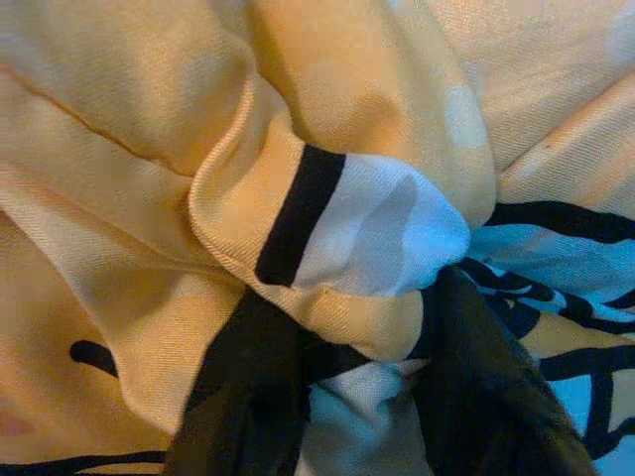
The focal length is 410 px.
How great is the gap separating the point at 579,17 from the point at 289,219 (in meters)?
0.066

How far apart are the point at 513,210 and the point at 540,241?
0.033 ft

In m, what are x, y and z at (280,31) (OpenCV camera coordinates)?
(-0.007, -0.036, 0.069)

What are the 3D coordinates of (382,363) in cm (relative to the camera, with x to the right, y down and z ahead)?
(1.1, 2.2, 7.1)

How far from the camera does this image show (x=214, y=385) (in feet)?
0.199

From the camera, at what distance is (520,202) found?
0.287ft

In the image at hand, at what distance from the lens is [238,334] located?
0.064m

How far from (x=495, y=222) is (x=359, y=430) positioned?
5.3 cm

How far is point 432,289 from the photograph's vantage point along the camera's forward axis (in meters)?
0.074

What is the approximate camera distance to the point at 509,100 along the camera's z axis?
0.080 m

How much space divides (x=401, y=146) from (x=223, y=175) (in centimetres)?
3.1

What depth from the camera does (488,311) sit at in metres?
0.069

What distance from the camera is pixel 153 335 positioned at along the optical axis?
83 mm

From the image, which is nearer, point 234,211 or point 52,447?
point 234,211

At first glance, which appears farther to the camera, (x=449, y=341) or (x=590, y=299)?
(x=590, y=299)

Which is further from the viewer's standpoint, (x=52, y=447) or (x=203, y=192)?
(x=52, y=447)

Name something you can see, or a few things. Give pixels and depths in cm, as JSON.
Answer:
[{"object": "blanket", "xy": [337, 228], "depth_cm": 6.2}]

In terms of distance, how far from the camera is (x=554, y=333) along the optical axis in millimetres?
97
